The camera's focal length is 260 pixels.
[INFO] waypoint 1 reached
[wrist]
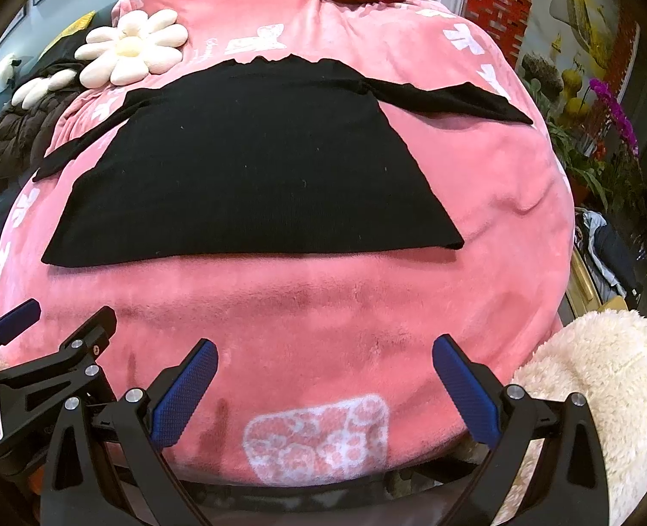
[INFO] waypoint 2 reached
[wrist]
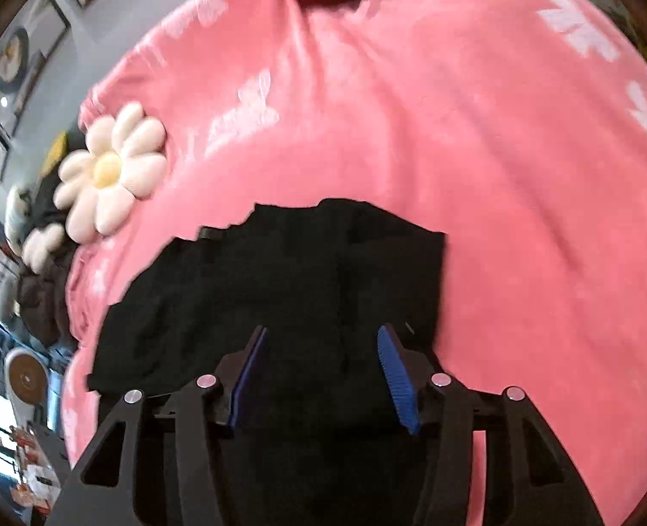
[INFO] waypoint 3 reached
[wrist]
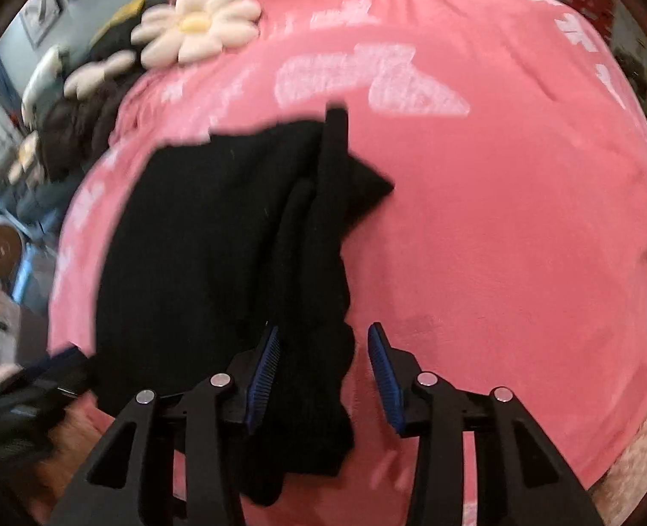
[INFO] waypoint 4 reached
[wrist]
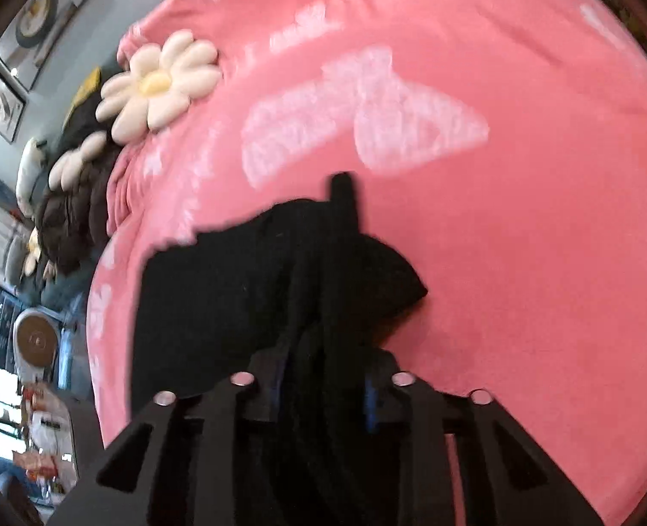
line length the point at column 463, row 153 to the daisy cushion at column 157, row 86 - 38.2 inches
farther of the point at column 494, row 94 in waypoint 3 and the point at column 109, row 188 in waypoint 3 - the point at column 109, row 188 in waypoint 3
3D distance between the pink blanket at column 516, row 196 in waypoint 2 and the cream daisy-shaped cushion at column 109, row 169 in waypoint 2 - 39.2 inches
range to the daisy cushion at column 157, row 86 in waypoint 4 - 24.3 inches
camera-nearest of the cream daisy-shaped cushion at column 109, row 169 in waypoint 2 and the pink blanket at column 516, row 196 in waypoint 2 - the pink blanket
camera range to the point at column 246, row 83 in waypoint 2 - 21.6 inches
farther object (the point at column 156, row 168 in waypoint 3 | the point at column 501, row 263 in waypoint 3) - the point at column 156, row 168 in waypoint 3
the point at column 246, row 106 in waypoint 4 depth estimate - 13.2 inches
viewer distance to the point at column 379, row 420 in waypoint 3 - 4.8 inches
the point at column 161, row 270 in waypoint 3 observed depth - 6.1 inches
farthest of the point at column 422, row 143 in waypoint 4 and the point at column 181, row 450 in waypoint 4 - the point at column 422, row 143 in waypoint 4
